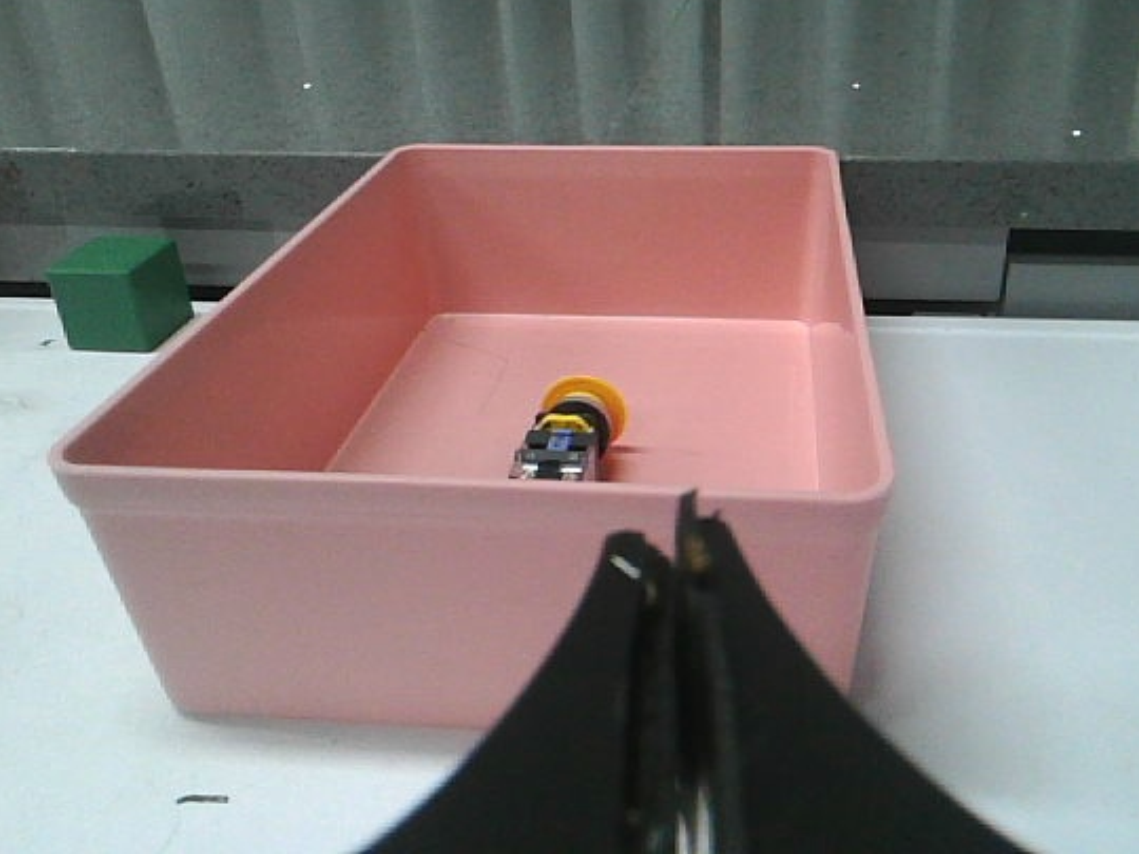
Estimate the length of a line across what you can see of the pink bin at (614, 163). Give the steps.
Physical size ~ 24.0 cm
Edge pixels: (66, 437), (886, 437)
Size in pixels = 886 - 66 = 820 px
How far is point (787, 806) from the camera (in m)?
0.064
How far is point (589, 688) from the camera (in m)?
0.080
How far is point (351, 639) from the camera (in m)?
0.316
